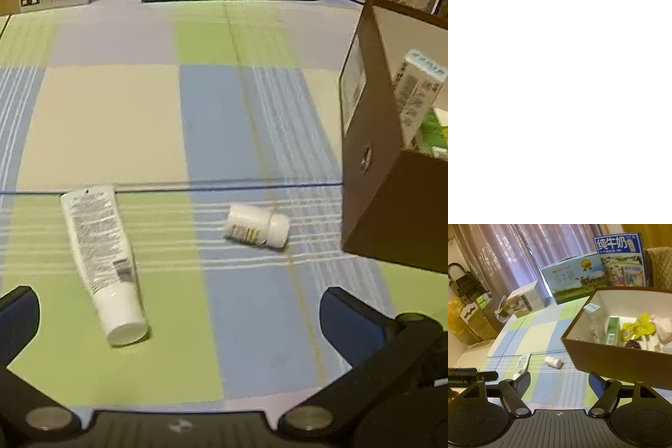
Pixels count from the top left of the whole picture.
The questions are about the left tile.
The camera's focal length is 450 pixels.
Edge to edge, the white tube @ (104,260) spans 3.9 centimeters.
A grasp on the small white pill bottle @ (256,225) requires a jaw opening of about 3.0 centimeters.
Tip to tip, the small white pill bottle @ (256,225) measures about 4.9 centimeters.
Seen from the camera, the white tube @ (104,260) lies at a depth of 30.6 centimeters.
